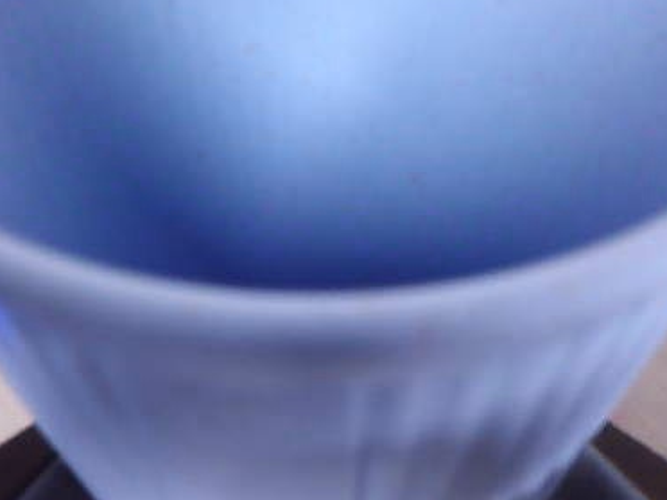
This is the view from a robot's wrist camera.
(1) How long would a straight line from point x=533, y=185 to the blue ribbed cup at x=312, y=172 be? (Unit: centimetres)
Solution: 3
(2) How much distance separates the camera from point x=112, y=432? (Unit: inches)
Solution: 3
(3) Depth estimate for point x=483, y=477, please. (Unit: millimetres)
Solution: 72
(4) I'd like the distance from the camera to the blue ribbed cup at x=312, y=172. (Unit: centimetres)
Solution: 12
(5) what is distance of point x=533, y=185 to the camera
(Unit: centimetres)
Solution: 11
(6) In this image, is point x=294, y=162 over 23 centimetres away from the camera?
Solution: No
